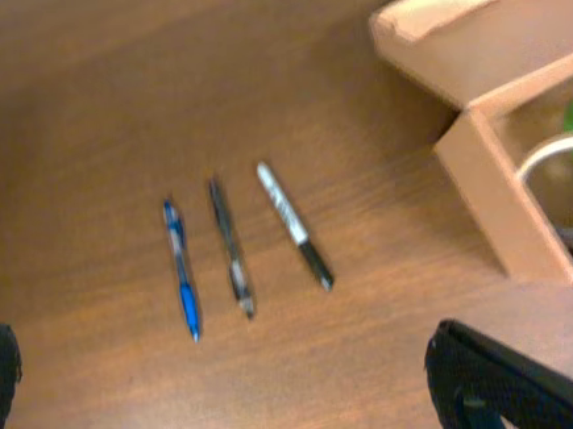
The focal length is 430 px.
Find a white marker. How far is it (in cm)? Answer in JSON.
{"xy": [295, 227], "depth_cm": 40.8}
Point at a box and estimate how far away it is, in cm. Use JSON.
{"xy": [509, 32], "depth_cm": 34.1}
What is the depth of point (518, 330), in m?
0.36
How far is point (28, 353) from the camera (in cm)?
45.9
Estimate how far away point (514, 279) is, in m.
0.37
